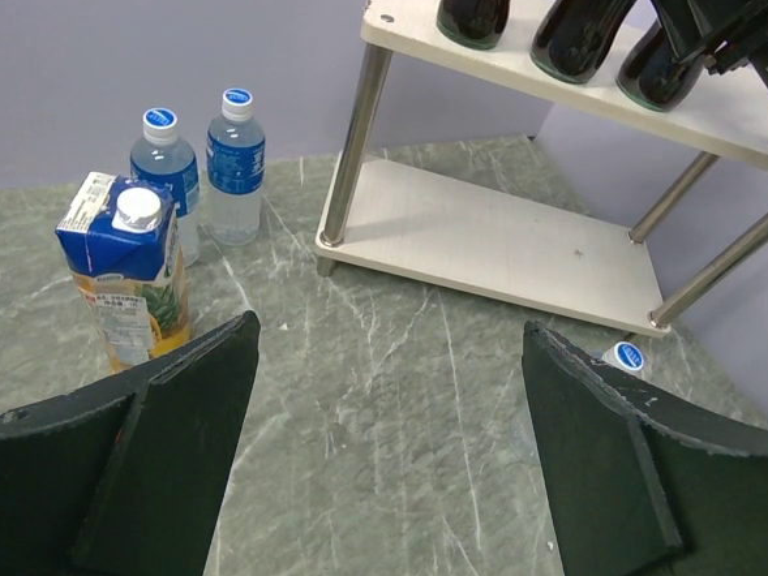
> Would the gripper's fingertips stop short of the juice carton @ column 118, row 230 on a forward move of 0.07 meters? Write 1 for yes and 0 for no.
1
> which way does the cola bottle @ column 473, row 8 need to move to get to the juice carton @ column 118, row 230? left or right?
Left
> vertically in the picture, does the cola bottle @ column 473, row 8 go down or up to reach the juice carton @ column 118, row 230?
Down
